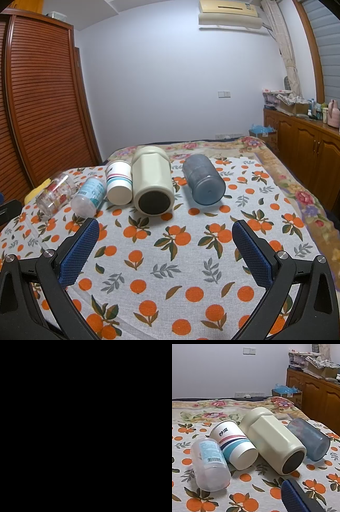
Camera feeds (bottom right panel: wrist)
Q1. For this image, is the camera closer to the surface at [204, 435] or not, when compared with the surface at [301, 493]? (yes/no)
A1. No

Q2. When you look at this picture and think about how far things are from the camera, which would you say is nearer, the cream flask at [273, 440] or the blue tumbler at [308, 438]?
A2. The cream flask

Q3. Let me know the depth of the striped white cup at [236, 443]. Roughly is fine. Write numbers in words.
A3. Three hundred eleven millimetres

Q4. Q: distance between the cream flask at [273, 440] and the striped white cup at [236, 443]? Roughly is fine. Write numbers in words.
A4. Sixty-seven millimetres

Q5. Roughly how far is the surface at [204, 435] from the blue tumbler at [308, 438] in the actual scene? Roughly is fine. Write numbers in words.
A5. Two hundred forty-eight millimetres

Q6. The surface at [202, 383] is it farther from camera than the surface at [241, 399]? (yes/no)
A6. Yes

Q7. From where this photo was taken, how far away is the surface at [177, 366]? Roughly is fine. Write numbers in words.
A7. One thousand eight hundred ninety-five millimetres

